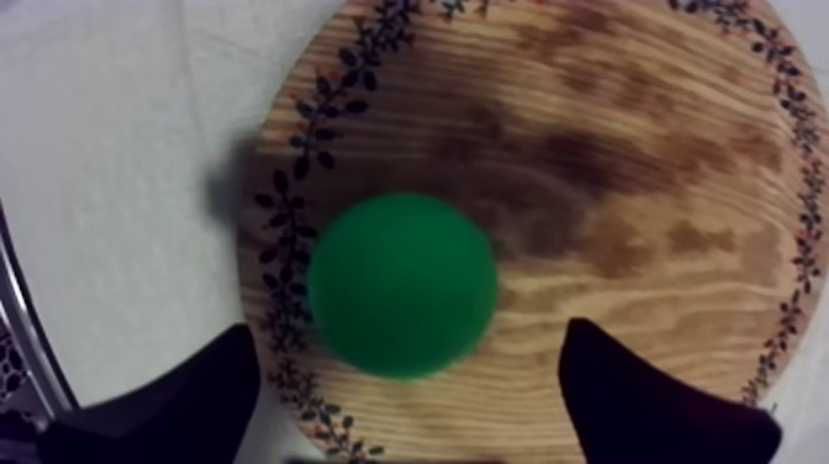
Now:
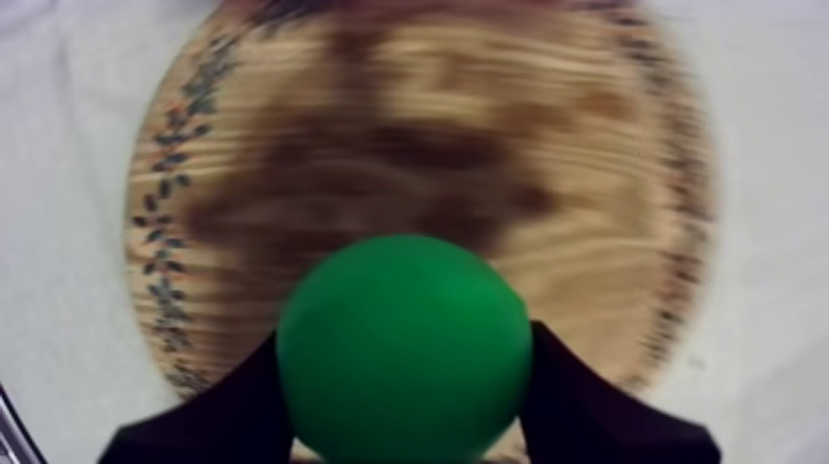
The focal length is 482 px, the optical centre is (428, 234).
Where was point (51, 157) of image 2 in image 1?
[154, 109]
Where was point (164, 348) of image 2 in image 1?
[267, 344]
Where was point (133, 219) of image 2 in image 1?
[256, 196]
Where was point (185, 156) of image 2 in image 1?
[332, 133]
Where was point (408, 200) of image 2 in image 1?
[569, 218]
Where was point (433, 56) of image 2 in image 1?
[614, 69]
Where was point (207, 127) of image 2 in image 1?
[363, 105]
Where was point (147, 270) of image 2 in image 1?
[265, 258]
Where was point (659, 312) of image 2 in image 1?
[759, 357]
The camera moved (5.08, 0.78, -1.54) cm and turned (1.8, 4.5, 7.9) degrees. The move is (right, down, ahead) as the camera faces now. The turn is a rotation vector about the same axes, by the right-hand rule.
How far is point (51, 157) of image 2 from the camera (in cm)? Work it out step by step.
Match in image 1: (154, 109)
Lens distortion: too large to triangulate
Depth ~ 17.7 cm
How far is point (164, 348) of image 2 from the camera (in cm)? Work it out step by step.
Match in image 1: (267, 344)
Lens distortion: too large to triangulate
Depth ~ 20.1 cm
